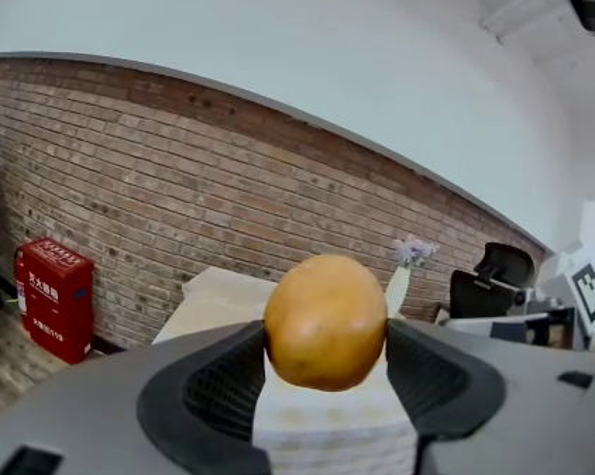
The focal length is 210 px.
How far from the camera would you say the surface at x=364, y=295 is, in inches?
4.5
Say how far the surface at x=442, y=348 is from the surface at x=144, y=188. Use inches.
43.5
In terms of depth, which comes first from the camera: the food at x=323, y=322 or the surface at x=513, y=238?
food at x=323, y=322
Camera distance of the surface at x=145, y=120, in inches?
31.3
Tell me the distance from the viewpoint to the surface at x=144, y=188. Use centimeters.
84.8
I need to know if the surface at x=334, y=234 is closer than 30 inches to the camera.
no
